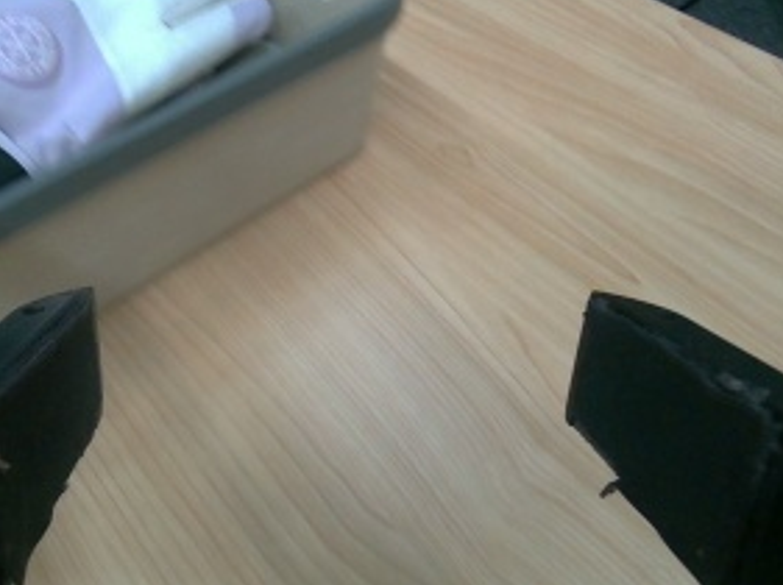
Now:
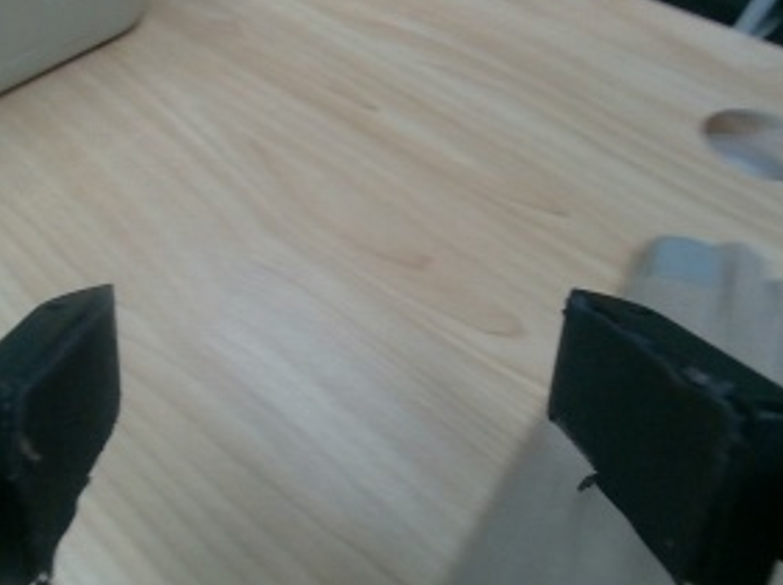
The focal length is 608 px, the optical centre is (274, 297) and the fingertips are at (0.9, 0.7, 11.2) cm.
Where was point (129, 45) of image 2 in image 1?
[356, 174]
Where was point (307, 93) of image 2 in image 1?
[558, 253]
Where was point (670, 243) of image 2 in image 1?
out of view
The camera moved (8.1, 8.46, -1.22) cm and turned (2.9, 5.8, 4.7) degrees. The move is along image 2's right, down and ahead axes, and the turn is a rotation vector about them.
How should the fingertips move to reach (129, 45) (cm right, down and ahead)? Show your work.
Match in image 1: (356, 174)
Lens distortion: small
With the camera's turn undone = (356, 174) rotated by (-2.9, -5.8, -4.7) degrees = (285, 203)
Shift in y = 203 - 45 = 158 px
Pixels from centre = 203 - 297 = -94 px
Depth = (focal length * move down - pixels from centre * move ahead) / shift = (608 * 8.46 - (-94) * (-1.22)) / 158 = (5143.68 - 114.68) / 158 = 5029 / 158 = 31.8 cm
Right of the camera = (x - centre x) * depth / focal length = (129 - 274) * 31.8 / 608 = -7.6 cm
Down from the camera = (y - centre y) * depth / focal length = (45 - 297) * 31.8 / 608 = -13.2 cm
Offset = (right, down, depth) - fingertips = (-7.6, -13.2, 31.8) - (0.9, 0.7, 11.2) = (-8.5, -13.9, 20.6) cm
Between the fingers? no
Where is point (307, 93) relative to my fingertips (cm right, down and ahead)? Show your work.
Match in image 1: (558, 253)
Lens distortion: small
With the camera's turn undone = (558, 253) rotated by (-2.9, -5.8, -4.7) degrees = (482, 265)
Shift in x = 482 - 307 = 175 px
Pixels from centre = 482 - 274 = 208 px
Depth = (focal length * move right - pixels from centre * move ahead) / shift = (608 * 8.1 - 208 * (-1.22)) / 175 = (4924.8 - (-253.76)) / 175 = 5178.56 / 175 = 29.6 cm
Right of the camera = (x - centre x) * depth / focal length = (307 - 274) * 29.6 / 608 = 1.6 cm
Down from the camera = (y - centre y) * depth / focal length = (93 - 297) * 29.6 / 608 = -9.9 cm
Offset = (right, down, depth) - fingertips = (1.6, -9.9, 29.6) - (0.9, 0.7, 11.2) = (0.7, -10.6, 18.4) cm
Between the fingers? no
